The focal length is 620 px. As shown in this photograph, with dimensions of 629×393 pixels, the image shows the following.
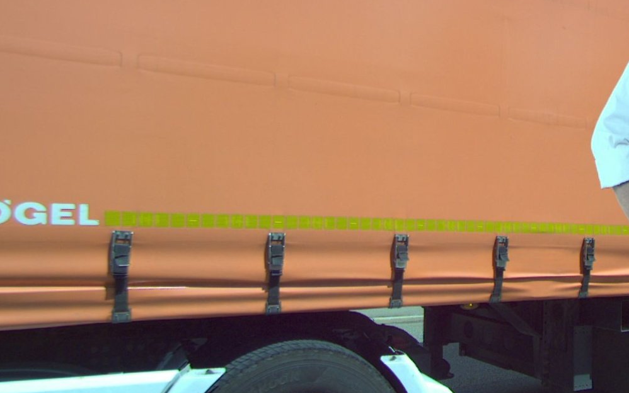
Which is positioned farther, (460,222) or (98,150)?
(460,222)

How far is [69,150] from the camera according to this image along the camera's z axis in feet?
7.45

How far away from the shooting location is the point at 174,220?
2.38 metres

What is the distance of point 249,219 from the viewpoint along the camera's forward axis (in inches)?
100

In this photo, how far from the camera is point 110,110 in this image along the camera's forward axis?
230 cm

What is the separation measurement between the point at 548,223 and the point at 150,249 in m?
1.91

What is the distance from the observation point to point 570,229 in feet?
9.91

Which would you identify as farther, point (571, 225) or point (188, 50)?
point (571, 225)

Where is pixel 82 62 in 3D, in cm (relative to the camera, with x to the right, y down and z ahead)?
(-75, -42, 226)

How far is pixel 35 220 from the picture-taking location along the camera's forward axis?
8.01 feet

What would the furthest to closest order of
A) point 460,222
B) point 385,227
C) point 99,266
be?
point 460,222 → point 385,227 → point 99,266

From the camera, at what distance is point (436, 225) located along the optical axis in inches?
122

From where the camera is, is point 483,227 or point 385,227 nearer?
point 385,227

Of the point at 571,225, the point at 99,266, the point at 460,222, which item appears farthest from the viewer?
the point at 571,225

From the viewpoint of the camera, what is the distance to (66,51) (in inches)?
89.2

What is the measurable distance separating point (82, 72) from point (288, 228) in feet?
2.80

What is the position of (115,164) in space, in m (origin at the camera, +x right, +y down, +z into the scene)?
(-0.67, -0.10, 2.30)

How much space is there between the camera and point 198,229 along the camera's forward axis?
7.71ft

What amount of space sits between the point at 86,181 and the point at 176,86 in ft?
1.45

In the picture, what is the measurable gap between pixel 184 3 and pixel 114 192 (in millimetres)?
701

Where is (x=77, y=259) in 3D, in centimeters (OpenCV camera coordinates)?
(-77, 21, 225)

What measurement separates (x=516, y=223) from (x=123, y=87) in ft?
6.02

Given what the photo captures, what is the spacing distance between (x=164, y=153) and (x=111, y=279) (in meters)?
0.46
